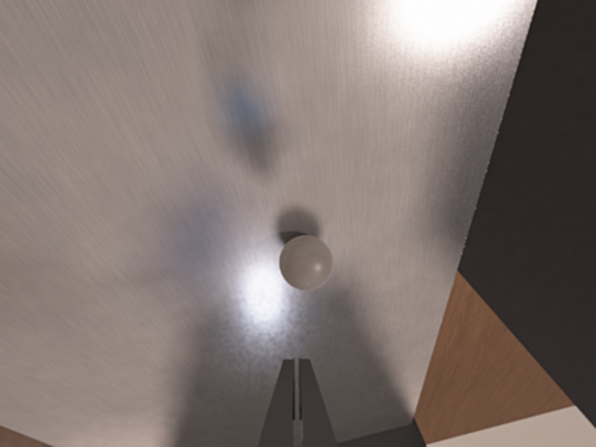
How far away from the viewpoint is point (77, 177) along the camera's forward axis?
0.545 ft

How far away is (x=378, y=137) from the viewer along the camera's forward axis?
183mm

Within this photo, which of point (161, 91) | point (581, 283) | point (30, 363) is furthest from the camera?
point (581, 283)

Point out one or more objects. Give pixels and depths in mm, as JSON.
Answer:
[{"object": "ball", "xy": [305, 263], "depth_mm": 191}]

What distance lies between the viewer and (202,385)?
0.341 metres

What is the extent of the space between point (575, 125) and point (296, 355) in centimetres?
59.5

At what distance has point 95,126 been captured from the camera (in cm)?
15.1

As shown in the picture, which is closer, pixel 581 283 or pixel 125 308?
pixel 125 308

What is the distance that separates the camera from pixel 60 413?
32.6cm

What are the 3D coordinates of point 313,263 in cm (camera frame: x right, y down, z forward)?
(1.1, 2.8, 19.1)

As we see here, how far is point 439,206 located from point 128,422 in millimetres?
474

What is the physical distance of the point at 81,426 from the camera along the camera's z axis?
1.155 feet

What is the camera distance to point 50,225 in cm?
18.2

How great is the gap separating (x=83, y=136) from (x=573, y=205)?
71.4cm

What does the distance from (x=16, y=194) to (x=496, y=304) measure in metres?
0.967

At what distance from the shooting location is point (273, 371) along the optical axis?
35.0 cm

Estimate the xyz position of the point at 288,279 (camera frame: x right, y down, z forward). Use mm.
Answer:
(-7, 42, 200)

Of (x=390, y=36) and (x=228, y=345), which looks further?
(x=228, y=345)
